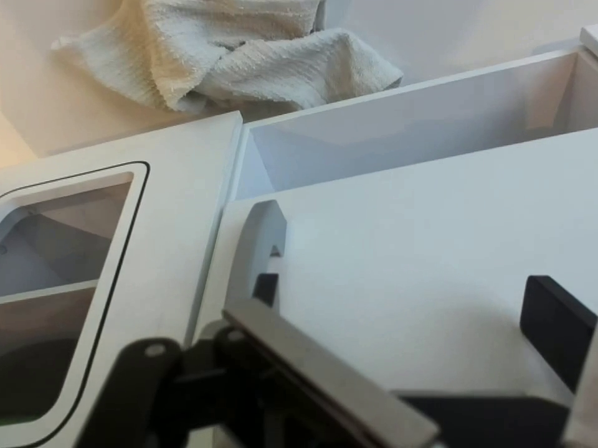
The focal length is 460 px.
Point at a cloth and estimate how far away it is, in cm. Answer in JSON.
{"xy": [227, 56], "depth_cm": 33.0}
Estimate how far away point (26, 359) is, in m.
0.272
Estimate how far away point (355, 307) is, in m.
0.194
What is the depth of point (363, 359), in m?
0.175
